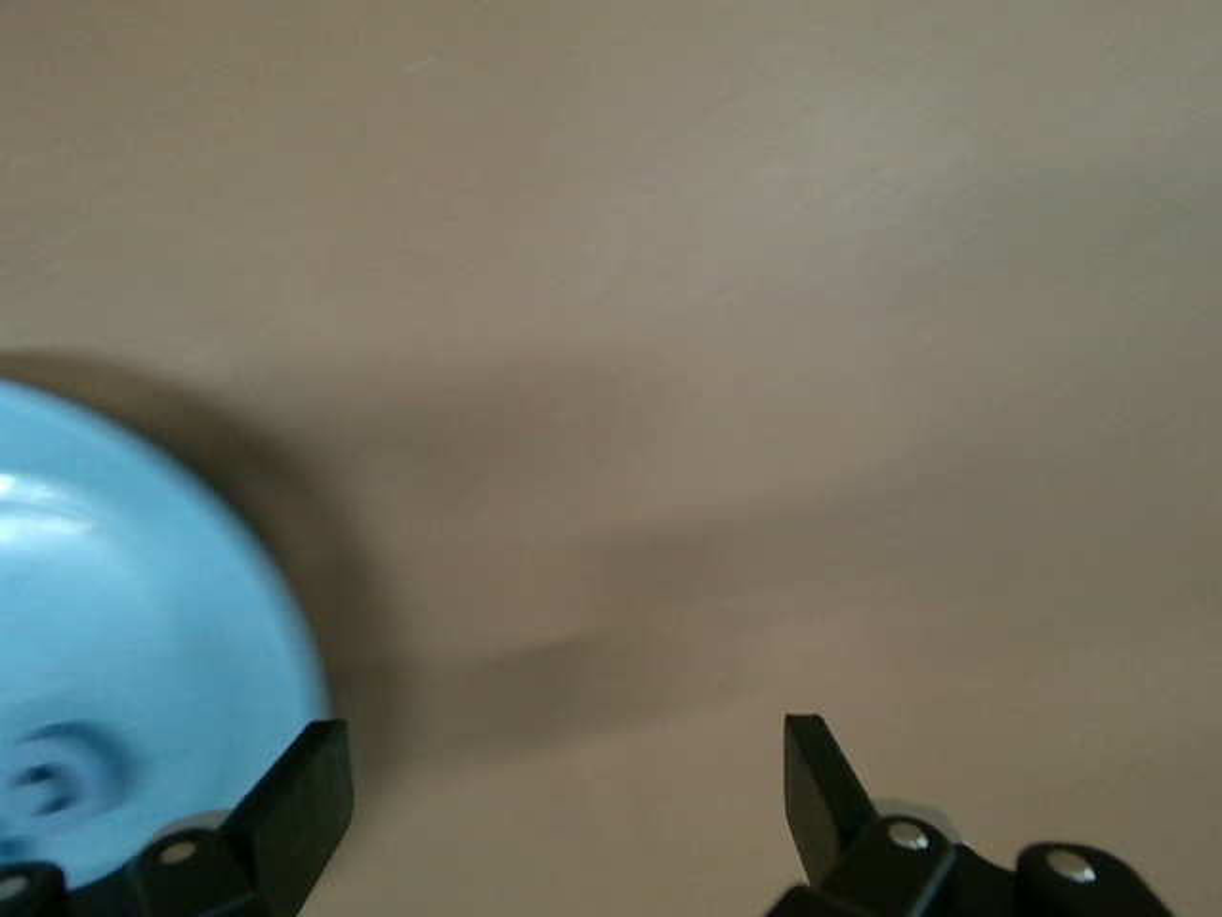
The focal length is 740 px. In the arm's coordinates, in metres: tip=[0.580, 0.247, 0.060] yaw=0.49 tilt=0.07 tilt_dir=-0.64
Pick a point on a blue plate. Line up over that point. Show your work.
Blue plate: pixel (163, 673)
Where the gripper would land: (571, 617)
Error right in the picture ≈ -0.122 m
Error up in the picture ≈ -0.011 m
Picture right, in the arm's axes = (cos(yaw), sin(yaw)) = (cos(0.49), sin(0.49)) = (0.882, 0.471)
Picture up, in the arm's axes = (-sin(yaw), cos(yaw)) = (-0.471, 0.882)
Move = error right * picture right + error up * picture up = -0.122 * (0.882, 0.471) + (-0.011) * (-0.471, 0.882) = (-0.102, -0.067) m
Goal = tip + move = (0.580, 0.247) + (-0.102, -0.067) = (0.478, 0.180) m
Length of the move = sqrt((-0.102)^2 + (-0.067)^2) = 0.122 m
Lined up before the move (within 0.02 m)? 0.122 >= 0.02, so no
